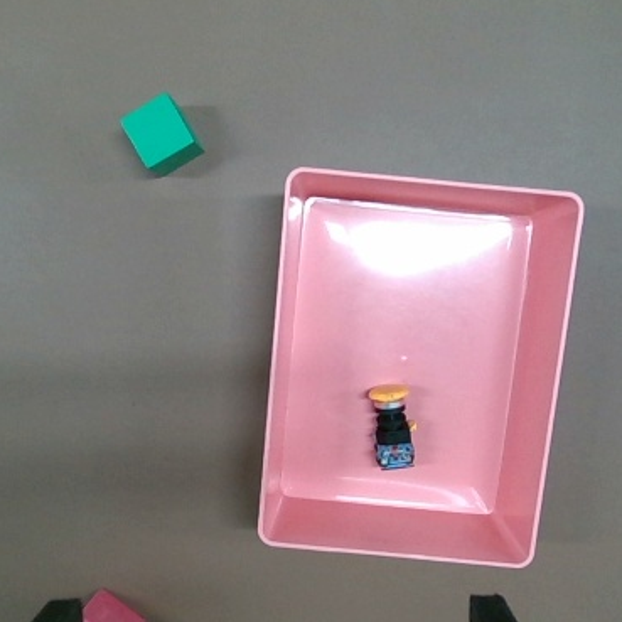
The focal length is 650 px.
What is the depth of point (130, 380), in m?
0.650
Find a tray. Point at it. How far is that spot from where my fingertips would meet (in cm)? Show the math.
Where the fingertips would meet: at (277, 605), depth ≈ 16.4 cm
Tray: at (280, 381), depth ≈ 59.1 cm
Ahead = object depth - fingertip depth = 59.1 - 16.4 = 42.7 cm
Right of the fingertips ≈ -2.5 cm
Down from the fingertips ≈ -4.8 cm
Total distance = sqrt(ahead^2 + right^2 + down^2) = sqrt(42.7^2 + (-2.5)^2 + (-4.8)^2) = 43.0 cm
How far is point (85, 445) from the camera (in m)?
0.662
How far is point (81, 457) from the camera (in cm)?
66.4
